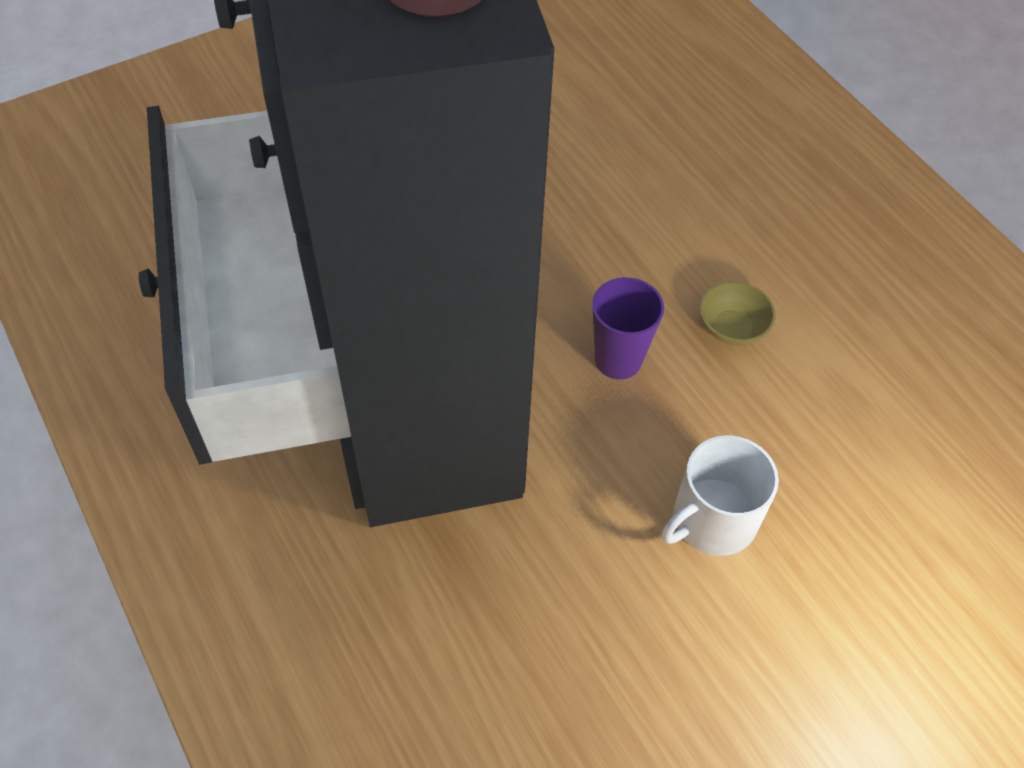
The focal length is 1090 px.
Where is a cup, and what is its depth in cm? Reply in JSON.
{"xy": [624, 314], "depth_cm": 124.3}
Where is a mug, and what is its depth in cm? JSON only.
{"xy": [727, 488], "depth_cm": 117.4}
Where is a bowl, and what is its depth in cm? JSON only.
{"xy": [737, 313], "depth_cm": 130.4}
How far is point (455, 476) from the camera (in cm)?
109.4
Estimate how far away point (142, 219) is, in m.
1.370
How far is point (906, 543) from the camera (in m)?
1.148
